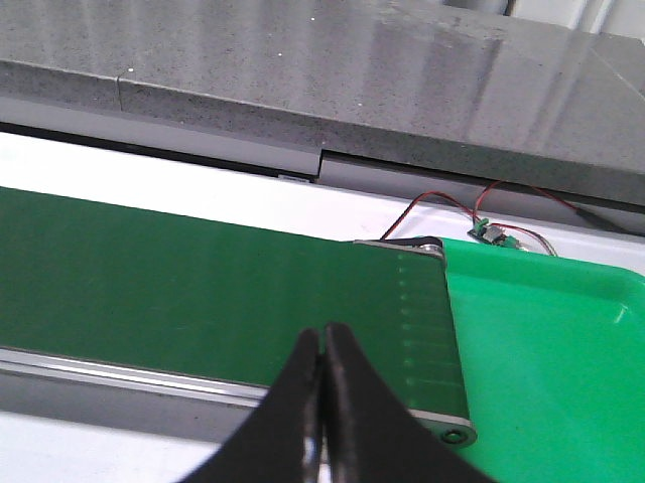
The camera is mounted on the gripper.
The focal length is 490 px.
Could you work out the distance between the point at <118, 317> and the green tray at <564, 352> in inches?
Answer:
around 14.4 in
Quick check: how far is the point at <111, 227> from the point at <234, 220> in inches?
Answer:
around 5.9 in
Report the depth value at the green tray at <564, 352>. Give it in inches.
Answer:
around 17.2 in
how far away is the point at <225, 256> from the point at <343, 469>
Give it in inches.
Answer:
around 12.6 in
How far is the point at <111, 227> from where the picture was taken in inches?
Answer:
around 15.1 in
